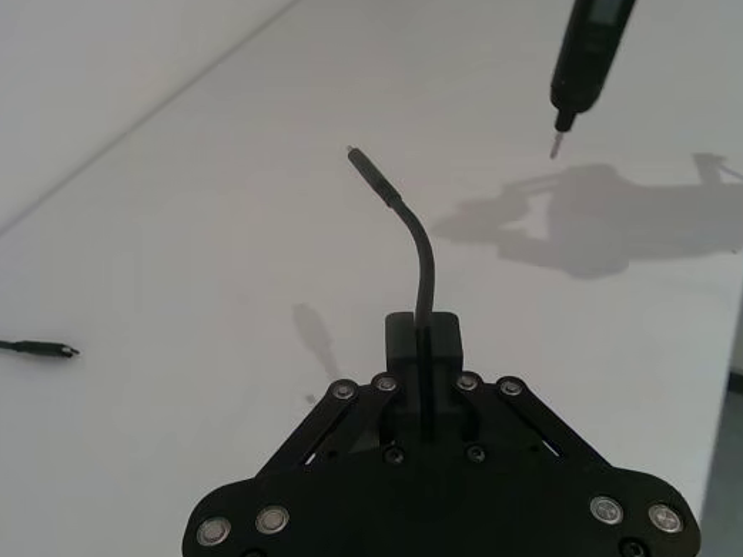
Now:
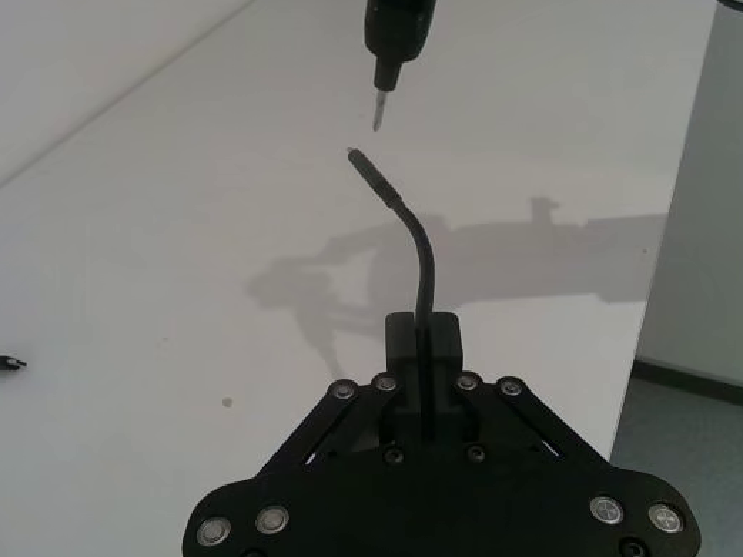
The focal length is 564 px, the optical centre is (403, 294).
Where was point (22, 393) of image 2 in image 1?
[77, 381]
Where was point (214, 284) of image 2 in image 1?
[271, 275]
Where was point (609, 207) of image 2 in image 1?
[689, 205]
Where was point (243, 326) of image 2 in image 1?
[301, 320]
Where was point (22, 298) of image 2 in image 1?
[76, 284]
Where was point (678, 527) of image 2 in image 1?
on the gripper
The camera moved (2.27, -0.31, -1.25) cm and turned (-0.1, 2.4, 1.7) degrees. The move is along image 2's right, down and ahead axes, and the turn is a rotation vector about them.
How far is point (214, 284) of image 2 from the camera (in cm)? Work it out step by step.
Match in image 1: (271, 275)
Lens distortion: small
Corrected for the turn = (271, 275) rotated by (0.1, -2.4, -1.7) degrees = (245, 278)
Parallax in x = 245 − 214 = 31 px
Pixels from centre = 245 − 403 = -158 px
Depth = (focal length × move right − pixels from centre × move ahead) / parallax = (564 × 2.27 − (-158) × (-1.25)) / 31 = (1280.28 − 197.5) / 31 = 1082.78 / 31 = 34.9 cm
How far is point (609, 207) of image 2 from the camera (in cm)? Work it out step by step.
Match in image 1: (689, 205)
Lens distortion: small
Corrected for the turn = (689, 205) rotated by (0.1, -2.4, -1.7) degrees = (657, 198)
Parallax in x = 657 − 609 = 48 px
Pixels from centre = 657 − 403 = 254 px
Depth = (focal length × move right − pixels from centre × move ahead) / parallax = (564 × 2.27 − 254 × (-1.25)) / 48 = (1280.28 − (-317.5)) / 48 = 1597.78 / 48 = 33.3 cm
